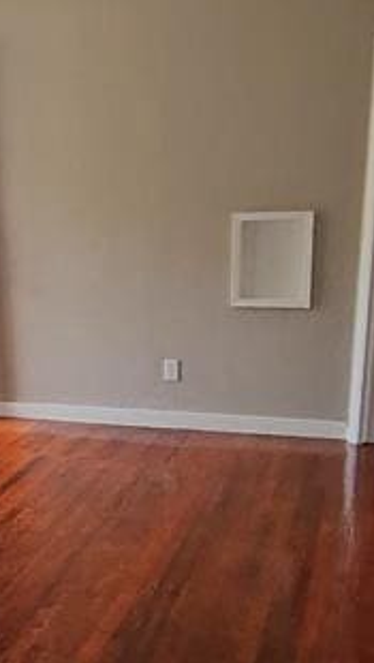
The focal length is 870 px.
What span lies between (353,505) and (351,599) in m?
0.94

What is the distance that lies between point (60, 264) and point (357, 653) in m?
3.12

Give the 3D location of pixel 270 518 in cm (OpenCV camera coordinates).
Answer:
(37, 82, 379)

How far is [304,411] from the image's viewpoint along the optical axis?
197 inches

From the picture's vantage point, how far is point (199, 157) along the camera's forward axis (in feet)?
16.1

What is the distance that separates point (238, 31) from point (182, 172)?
74 centimetres

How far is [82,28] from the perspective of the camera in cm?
496

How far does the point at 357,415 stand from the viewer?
4.85 meters

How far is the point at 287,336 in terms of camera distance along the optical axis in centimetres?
496

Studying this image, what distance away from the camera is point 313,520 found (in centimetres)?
378

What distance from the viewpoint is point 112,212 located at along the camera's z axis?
507 centimetres

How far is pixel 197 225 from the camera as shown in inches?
196

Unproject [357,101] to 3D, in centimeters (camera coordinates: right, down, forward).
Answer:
(84, -113, 473)

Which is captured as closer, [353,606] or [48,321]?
[353,606]

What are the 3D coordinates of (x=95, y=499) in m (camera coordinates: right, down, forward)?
(-0.43, 0.79, 4.00)

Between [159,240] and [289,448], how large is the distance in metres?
1.37

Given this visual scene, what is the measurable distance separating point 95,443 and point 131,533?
131cm

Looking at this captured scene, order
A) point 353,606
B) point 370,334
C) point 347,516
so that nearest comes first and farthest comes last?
point 353,606
point 347,516
point 370,334

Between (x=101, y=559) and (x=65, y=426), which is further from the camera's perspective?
(x=65, y=426)

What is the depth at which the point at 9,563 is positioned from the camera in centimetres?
329

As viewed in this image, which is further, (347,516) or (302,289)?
(302,289)

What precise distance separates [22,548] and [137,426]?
1.82m

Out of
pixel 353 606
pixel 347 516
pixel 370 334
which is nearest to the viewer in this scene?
pixel 353 606
